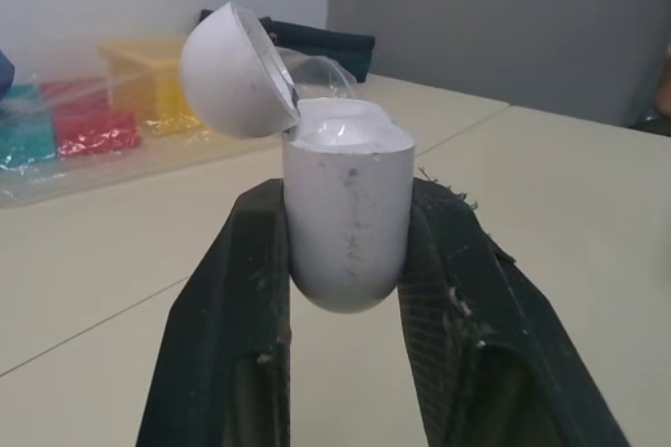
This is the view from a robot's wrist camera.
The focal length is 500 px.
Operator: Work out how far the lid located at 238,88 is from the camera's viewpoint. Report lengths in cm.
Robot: About 7.4 centimetres from the camera.
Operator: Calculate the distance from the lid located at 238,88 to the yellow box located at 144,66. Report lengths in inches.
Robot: It comes to 18.5 inches.
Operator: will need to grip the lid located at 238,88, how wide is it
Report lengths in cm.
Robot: That'd be about 1.6 centimetres.
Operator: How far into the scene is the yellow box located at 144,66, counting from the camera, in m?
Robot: Close to 0.511 metres.
